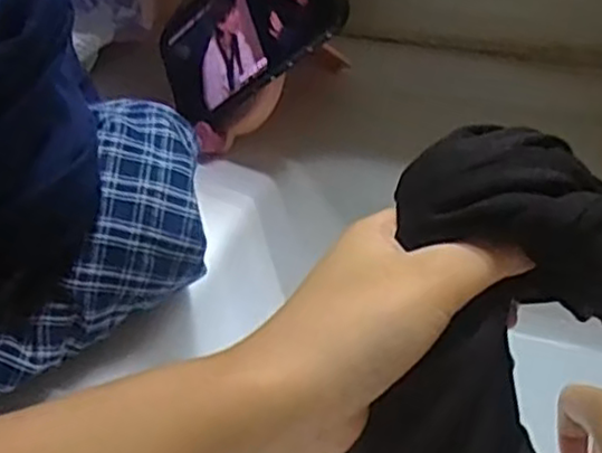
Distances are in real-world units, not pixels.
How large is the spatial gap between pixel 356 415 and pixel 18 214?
0.16 metres

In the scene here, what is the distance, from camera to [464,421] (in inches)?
10.52

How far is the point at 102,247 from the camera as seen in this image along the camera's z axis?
324 mm

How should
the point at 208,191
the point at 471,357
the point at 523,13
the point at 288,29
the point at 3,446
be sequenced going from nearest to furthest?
the point at 3,446 < the point at 471,357 < the point at 288,29 < the point at 208,191 < the point at 523,13

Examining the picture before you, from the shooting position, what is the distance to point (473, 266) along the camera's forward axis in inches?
10.33

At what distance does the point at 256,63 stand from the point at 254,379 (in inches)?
9.81

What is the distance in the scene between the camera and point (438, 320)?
257 millimetres

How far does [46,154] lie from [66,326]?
3.03 inches

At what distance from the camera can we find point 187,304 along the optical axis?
1.335 ft

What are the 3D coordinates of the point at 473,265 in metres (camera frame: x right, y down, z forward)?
(0.060, 0.014, 0.263)

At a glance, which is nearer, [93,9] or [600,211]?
[600,211]

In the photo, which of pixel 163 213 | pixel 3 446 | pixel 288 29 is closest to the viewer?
pixel 3 446

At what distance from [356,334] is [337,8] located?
0.21 m

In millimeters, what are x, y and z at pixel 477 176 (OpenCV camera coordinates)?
(62, -18, 265)

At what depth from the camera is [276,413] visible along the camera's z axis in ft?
0.77

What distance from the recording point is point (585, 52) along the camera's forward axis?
52.0 cm

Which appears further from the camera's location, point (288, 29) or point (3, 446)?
point (288, 29)

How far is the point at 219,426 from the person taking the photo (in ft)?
0.77

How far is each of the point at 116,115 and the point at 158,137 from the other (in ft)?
0.08

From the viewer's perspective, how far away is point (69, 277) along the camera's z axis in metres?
0.32

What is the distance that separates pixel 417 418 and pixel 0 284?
184mm

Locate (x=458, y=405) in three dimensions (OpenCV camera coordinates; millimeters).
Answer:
(56, 63, 267)

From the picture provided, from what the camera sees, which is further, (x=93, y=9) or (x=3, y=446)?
(x=93, y=9)
